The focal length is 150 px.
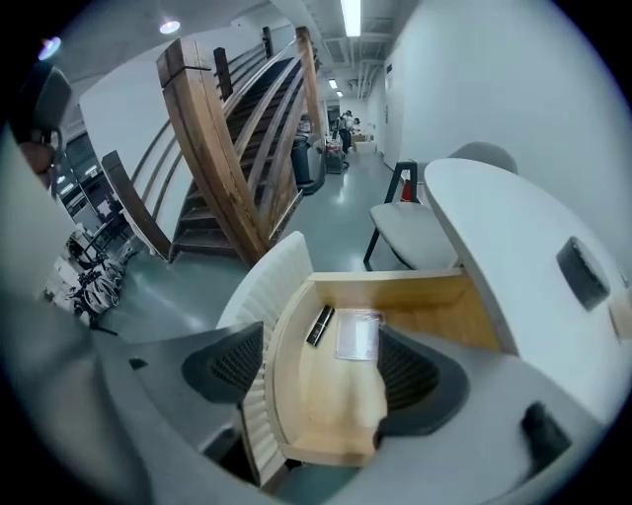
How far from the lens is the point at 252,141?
1.30 m

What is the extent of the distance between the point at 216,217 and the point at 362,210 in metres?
1.32

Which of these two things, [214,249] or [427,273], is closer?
[427,273]

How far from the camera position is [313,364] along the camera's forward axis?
0.694ft

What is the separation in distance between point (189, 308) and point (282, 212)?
1.15 m

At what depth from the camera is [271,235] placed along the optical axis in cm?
119.5

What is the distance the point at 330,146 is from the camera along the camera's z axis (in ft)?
6.88

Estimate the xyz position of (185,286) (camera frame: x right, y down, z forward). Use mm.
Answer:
(-1183, 304, 1019)

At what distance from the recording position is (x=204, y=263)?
118.1 cm

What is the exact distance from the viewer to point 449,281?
0.19 m

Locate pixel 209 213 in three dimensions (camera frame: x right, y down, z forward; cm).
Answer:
(-110.6, -38.4, 126.4)

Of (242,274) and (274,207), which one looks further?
(274,207)

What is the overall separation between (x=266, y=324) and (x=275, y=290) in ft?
0.13

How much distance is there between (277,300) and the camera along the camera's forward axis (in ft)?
0.56

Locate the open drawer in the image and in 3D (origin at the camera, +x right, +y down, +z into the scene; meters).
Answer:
(260, 295), at (-0.061, 0.044, 0.140)

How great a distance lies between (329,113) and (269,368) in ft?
15.88

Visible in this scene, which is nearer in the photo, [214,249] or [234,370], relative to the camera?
[234,370]

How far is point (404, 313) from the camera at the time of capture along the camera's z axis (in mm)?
246
